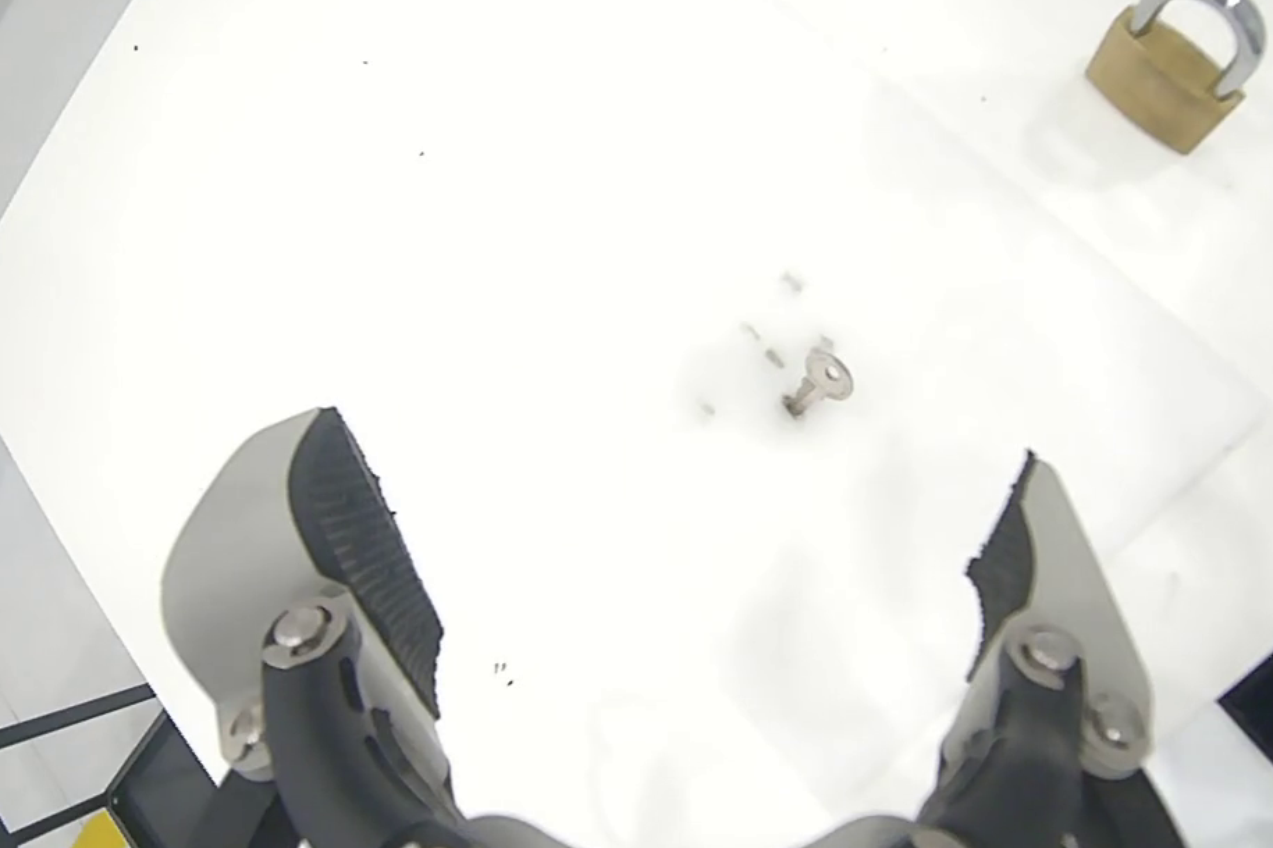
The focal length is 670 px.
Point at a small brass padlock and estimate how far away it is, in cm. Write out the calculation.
Position in the image: (1149, 72)
Endpoints: (1135, 6), (1236, 106)
Size in the image = sqrt((1236 - 1135)^2 + (106 - 6)^2) = 142 px
Real size: about 4.2 cm
Depth = focal length * real size / size in the image = 670 * 4.2 / 142 = 19.8 cm
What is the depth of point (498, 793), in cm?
28.4
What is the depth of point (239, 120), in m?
0.318
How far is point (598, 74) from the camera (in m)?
0.273
